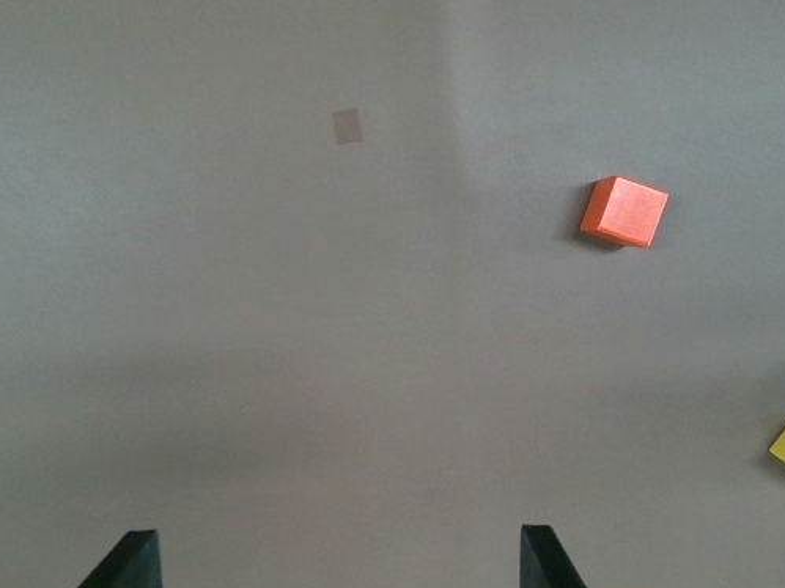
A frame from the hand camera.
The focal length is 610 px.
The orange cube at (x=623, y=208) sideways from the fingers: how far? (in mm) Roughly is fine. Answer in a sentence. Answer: The left-right offset of the orange cube at (x=623, y=208) with respect to the end effector is 215 mm to the right.
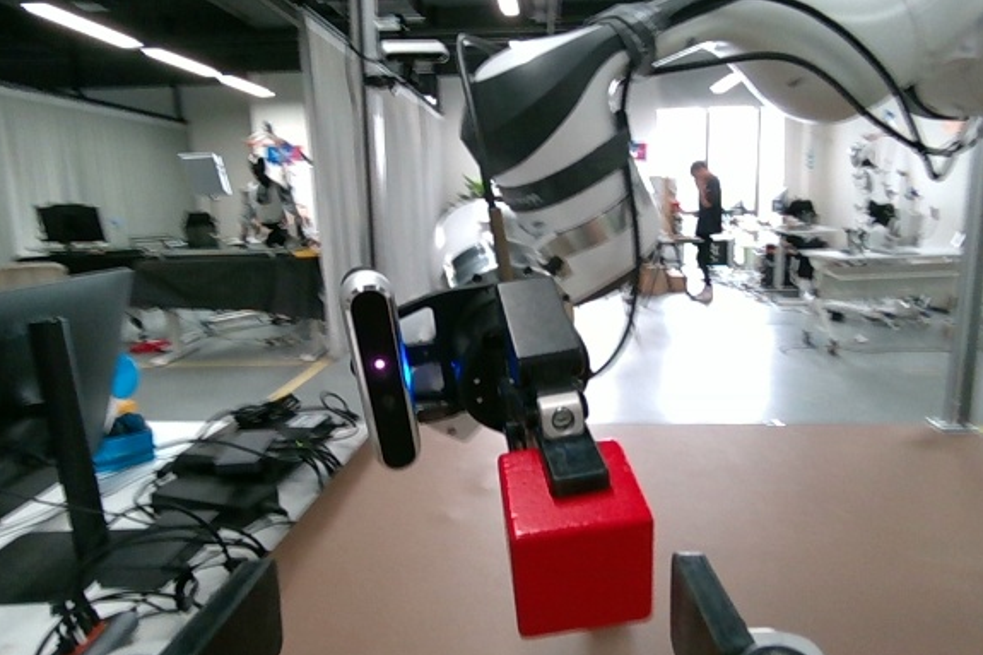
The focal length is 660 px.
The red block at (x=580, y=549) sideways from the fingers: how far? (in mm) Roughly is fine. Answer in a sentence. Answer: The left-right offset of the red block at (x=580, y=549) with respect to the end effector is 35 mm to the right.
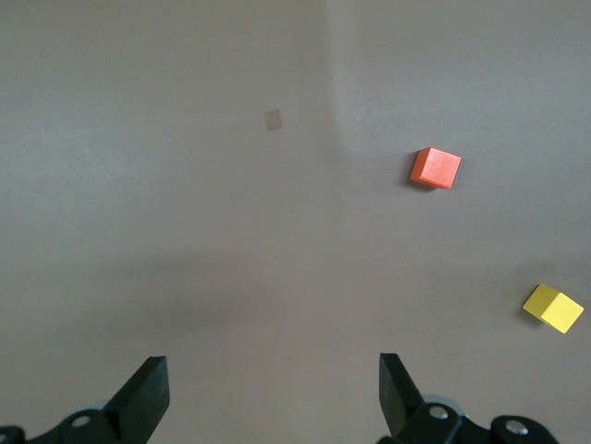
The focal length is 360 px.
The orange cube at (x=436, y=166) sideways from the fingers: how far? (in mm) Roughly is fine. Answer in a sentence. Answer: The left-right offset of the orange cube at (x=436, y=166) with respect to the end effector is 210 mm to the right.
